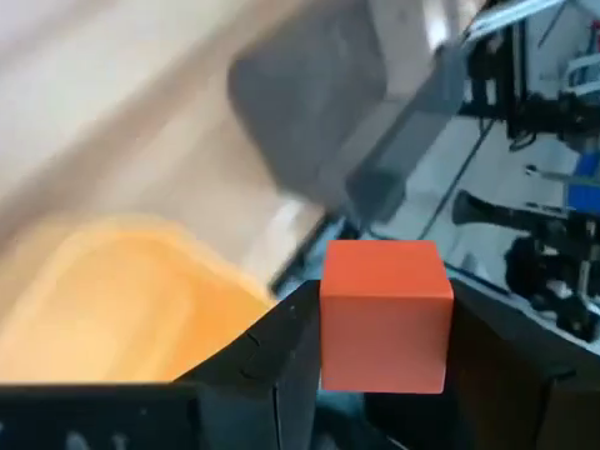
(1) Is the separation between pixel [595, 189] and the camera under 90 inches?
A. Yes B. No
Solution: B.
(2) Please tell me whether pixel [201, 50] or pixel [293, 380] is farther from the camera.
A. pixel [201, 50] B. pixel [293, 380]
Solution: A.
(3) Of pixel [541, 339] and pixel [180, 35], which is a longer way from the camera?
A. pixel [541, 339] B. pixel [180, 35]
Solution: B.
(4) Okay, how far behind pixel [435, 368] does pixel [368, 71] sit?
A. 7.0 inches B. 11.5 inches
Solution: B.
